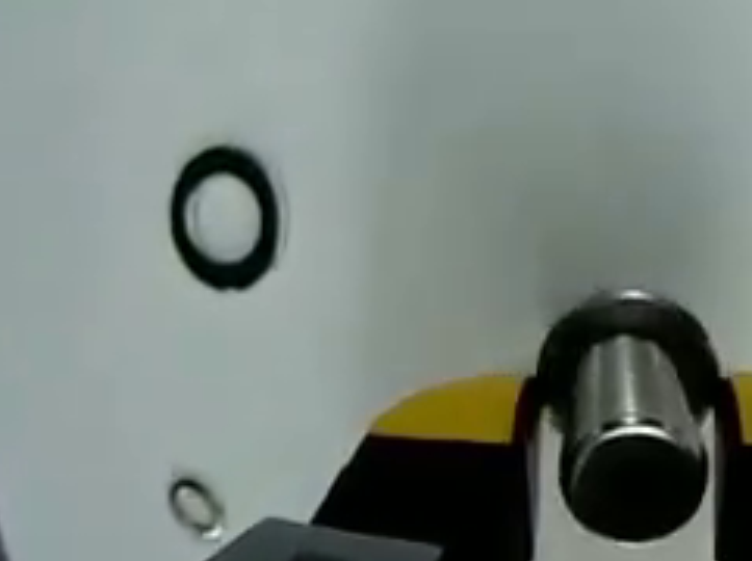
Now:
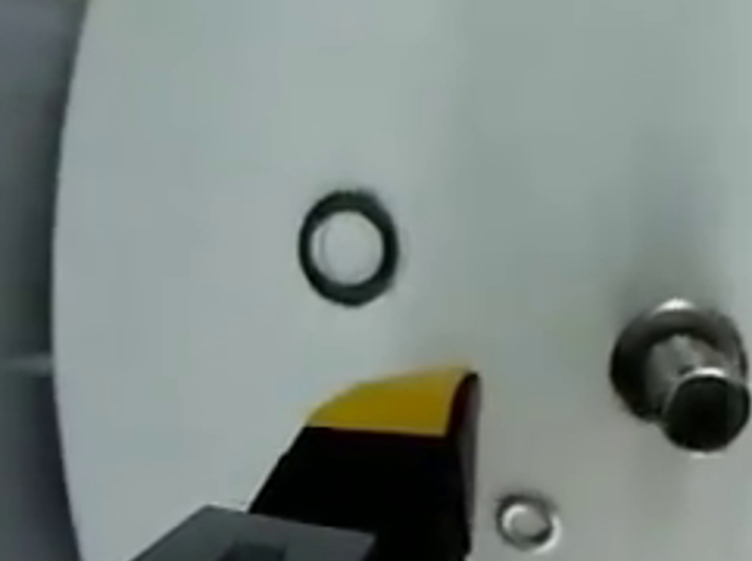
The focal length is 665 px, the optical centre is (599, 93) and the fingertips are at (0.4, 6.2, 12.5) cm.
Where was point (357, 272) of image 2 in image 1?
[235, 247]
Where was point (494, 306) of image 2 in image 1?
[406, 295]
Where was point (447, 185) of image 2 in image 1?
[354, 151]
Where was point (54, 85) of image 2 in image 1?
out of view
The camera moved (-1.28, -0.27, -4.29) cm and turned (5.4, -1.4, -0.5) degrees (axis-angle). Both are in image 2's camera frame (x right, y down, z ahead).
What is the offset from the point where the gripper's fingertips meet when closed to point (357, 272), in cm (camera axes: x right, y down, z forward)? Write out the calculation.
Same point in image 1: (235, 247)
Lens distortion: too large to triangulate
Estimated depth: about 18.1 cm
Right of the camera: about -7.1 cm
Down from the camera: about 5.2 cm
Offset = (right, down, depth) - fingertips = (-7.1, 5.2, 18.1) - (0.4, 6.2, 12.5) = (-7.5, -1.0, 5.6) cm
Between the fingers? no
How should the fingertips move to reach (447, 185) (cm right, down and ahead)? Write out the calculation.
Same point in image 1: (354, 151)
Lens distortion: too large to triangulate
Estimated depth: about 18.8 cm
Right of the camera = (x - centre x) * depth / focal length = (447 - 599) * 18.8 / 665 = -4.3 cm
Down from the camera = (y - centre y) * depth / focal length = (185 - 93) * 18.8 / 665 = 2.6 cm
Offset = (right, down, depth) - fingertips = (-4.3, 2.6, 18.8) - (0.4, 6.2, 12.5) = (-4.7, -3.6, 6.3) cm
Between the fingers? no
